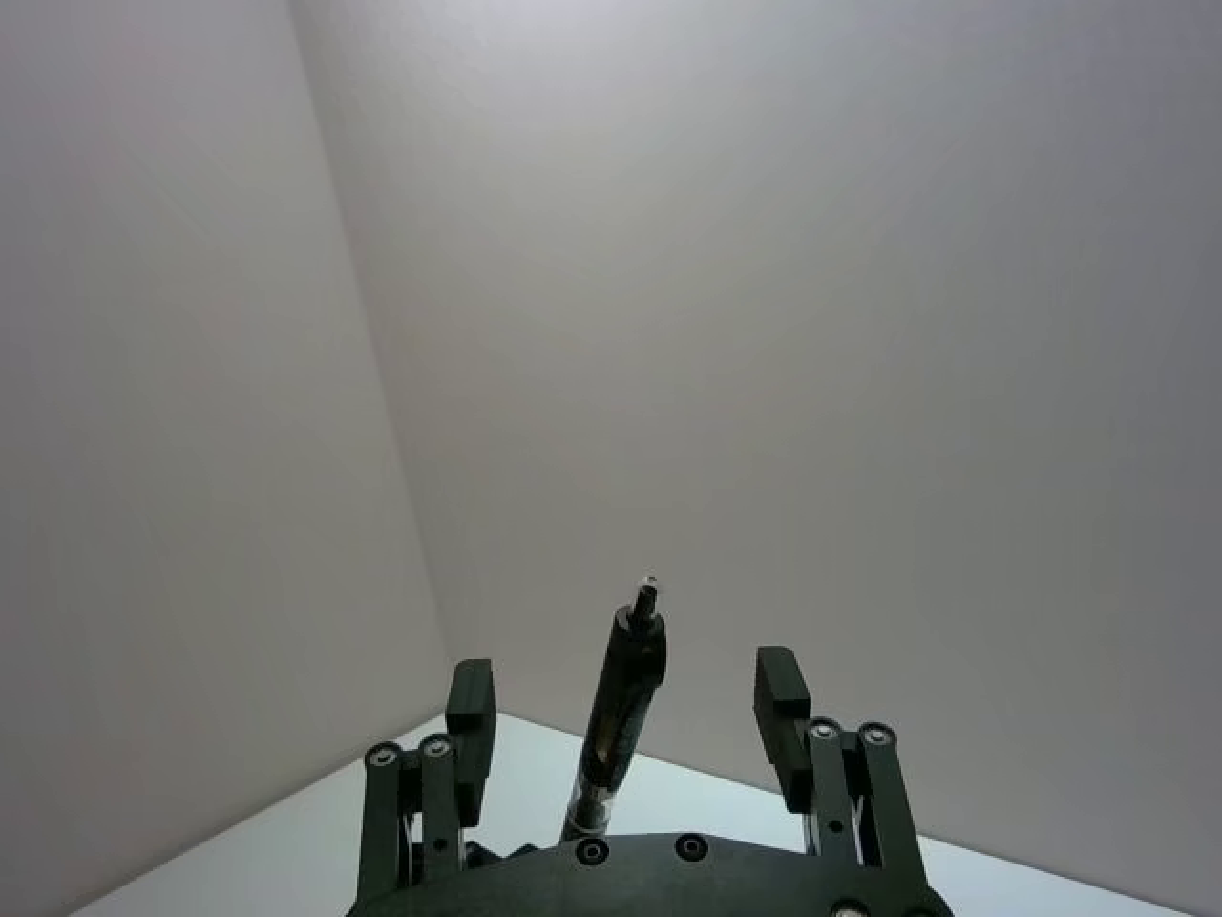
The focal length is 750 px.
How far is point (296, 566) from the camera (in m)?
0.855
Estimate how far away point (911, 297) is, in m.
0.479
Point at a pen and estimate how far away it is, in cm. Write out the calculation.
Pixel: (621, 715)
Opposite edges: (591, 705), (643, 718)
Apparent size = √((643 − 591)² + (718 − 705)²) = 54 px
Physical size ≈ 1.2 cm
Depth = focal length × physical size / apparent size = 750 × 1.2 / 54 = 16.7 cm
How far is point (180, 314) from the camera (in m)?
0.766
